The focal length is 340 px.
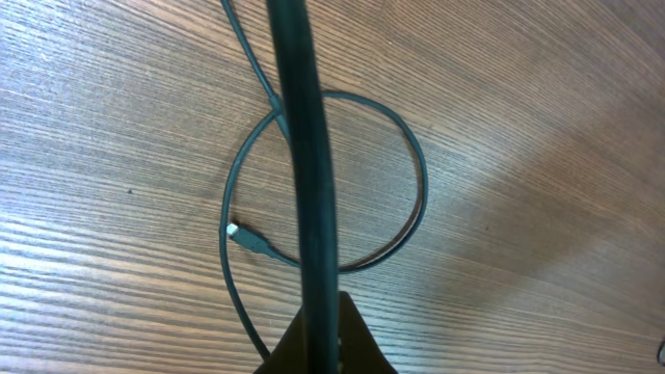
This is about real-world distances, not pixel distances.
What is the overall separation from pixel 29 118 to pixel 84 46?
46 mm

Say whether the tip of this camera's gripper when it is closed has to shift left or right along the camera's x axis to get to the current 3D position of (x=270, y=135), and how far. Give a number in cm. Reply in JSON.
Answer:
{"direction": "left", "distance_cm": 3.8}

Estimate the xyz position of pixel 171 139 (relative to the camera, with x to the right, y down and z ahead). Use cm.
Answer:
(-9.3, -2.8, 19.3)

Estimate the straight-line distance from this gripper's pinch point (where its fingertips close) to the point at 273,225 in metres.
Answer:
0.139

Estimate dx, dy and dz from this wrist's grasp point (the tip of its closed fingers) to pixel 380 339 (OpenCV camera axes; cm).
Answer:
(4.2, 9.7, 19.4)

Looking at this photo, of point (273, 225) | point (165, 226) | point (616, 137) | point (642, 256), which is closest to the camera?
point (165, 226)

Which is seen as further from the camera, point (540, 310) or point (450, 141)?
point (540, 310)

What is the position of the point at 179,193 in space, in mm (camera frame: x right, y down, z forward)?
(-93, 3, 202)

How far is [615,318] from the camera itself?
410mm

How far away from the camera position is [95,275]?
19.9 centimetres

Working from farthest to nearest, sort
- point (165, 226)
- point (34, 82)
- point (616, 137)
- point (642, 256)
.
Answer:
point (642, 256)
point (616, 137)
point (165, 226)
point (34, 82)

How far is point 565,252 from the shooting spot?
34.2 centimetres

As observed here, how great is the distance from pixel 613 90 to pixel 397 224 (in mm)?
238

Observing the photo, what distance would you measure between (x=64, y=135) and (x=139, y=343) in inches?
5.43

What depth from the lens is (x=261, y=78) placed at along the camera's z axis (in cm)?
19.8

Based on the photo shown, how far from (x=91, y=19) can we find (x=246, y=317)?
7.85 inches

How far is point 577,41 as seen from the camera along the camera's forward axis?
0.272 meters

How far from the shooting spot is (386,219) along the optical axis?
257mm

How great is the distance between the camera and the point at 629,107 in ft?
1.032

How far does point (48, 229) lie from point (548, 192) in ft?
1.237

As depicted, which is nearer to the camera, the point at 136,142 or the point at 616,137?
the point at 136,142

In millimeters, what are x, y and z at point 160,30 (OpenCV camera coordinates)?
(-91, -83, 176)

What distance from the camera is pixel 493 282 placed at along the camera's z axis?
317 mm

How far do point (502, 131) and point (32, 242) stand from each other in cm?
32.3

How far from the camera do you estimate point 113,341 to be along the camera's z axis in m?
0.213

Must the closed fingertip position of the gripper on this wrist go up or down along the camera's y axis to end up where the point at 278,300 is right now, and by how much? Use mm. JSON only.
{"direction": "down", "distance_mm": 48}

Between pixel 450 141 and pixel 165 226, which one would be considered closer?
pixel 165 226
